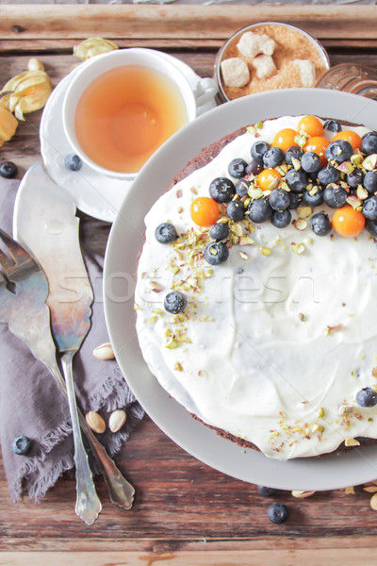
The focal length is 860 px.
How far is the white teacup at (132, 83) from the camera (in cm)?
64.0
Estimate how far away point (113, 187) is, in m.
0.653
